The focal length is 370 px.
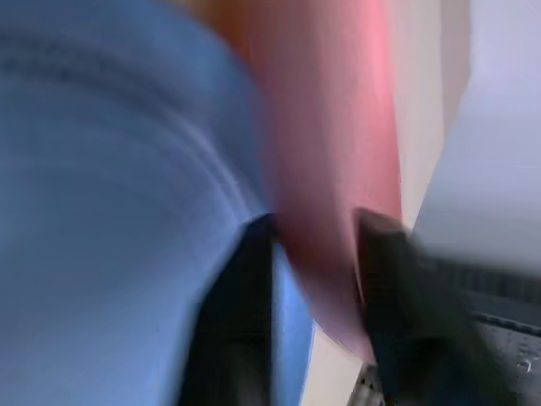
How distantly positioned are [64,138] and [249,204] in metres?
0.083

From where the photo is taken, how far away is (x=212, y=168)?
0.488 feet

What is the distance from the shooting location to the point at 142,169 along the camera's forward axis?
0.123m

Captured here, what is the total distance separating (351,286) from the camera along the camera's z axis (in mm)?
79

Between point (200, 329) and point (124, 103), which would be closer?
point (200, 329)

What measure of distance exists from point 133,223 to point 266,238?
0.204 feet

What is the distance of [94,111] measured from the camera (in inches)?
4.29

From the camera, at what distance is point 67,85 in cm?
10.2

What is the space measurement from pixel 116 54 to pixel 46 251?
2.41 inches

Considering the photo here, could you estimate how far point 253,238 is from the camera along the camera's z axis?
7.9 centimetres

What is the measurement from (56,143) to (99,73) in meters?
0.024

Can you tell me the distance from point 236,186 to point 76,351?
8.4 cm

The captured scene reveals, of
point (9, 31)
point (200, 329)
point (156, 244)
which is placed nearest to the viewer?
point (200, 329)

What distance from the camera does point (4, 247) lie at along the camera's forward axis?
9.3 centimetres

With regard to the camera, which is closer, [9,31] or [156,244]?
[9,31]

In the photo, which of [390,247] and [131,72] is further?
[131,72]

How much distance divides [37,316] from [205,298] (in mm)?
62

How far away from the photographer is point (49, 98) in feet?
0.327

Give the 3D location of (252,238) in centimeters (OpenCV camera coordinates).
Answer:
(-0.4, 0.8, 7.9)

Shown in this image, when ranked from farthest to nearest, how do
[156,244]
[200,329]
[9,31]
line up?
1. [156,244]
2. [9,31]
3. [200,329]

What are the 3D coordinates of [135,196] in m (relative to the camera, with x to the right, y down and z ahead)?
(-0.045, -0.002, 0.121)

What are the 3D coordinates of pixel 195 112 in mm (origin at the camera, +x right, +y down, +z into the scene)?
(-28, -33, 135)

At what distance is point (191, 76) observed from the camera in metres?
0.129
